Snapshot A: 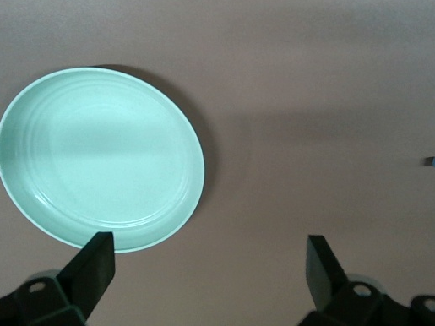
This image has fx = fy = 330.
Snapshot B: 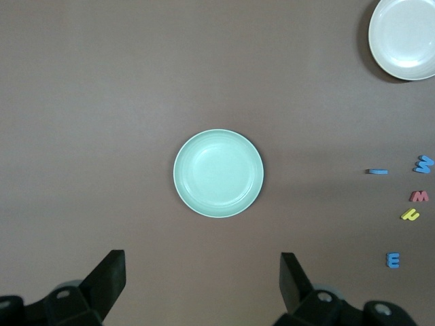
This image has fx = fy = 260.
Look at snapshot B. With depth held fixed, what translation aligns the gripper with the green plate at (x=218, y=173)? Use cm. right: 0.7 cm; up: 0.6 cm
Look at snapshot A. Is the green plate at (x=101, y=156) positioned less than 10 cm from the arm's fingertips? nope
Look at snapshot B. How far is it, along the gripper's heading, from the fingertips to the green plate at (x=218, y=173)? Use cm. around 44.5 cm
